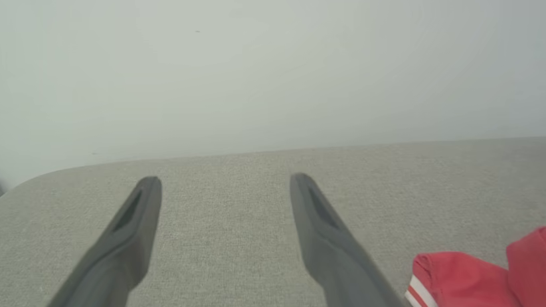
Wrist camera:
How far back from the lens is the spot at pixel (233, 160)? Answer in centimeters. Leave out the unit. 46.7
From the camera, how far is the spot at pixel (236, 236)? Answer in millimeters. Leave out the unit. 306
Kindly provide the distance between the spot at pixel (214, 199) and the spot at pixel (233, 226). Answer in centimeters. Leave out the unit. 6.0
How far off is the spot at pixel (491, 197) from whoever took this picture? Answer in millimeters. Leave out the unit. 342
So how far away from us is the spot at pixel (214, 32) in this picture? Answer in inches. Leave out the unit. 22.9
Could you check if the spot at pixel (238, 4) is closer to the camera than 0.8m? Yes.
